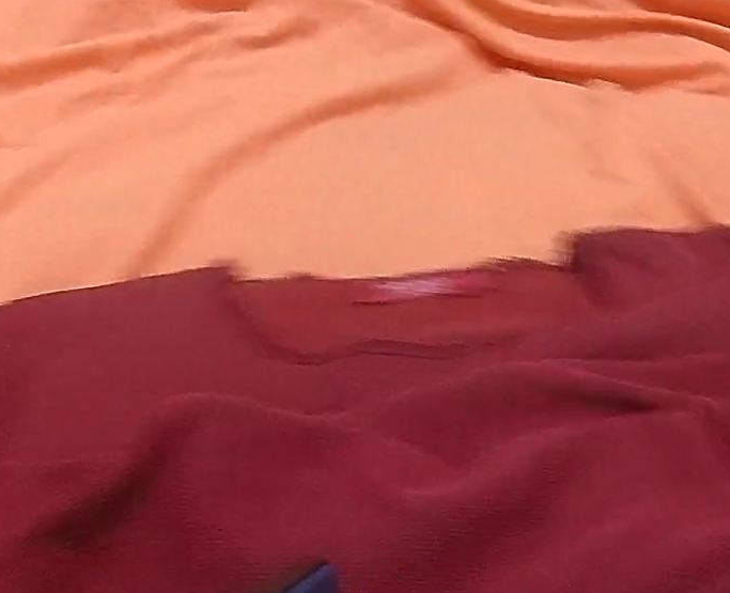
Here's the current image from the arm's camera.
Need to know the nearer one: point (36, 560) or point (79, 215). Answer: point (36, 560)
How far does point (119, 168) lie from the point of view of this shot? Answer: 0.483 m
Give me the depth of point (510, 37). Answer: 0.692 m
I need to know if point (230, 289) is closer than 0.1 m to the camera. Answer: nope
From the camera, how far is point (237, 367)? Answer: 0.293 m
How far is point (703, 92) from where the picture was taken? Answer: 0.612 m
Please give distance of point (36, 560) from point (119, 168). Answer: 0.324 m
